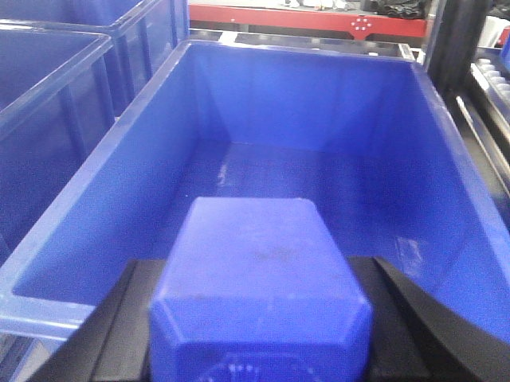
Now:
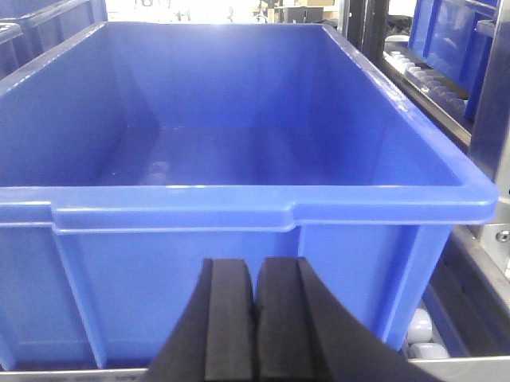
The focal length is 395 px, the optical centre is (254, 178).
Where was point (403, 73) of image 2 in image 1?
[487, 92]
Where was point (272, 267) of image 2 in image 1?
on the gripper
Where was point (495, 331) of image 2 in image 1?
out of view
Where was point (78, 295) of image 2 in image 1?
out of view
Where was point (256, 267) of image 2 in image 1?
out of view
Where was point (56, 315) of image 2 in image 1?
out of view
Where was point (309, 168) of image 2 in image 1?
[375, 213]
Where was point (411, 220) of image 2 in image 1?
out of view
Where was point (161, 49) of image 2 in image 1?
[241, 72]
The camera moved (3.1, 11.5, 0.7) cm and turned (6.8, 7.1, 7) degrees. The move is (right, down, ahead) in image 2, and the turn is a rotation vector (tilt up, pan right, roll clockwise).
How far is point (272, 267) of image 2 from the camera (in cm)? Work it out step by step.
Match in image 1: it moves with the camera, so can't triangulate
Depth ≈ 10.7 cm
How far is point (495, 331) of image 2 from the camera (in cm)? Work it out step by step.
Match in image 1: out of view, so can't triangulate
Depth ≈ 35.4 cm
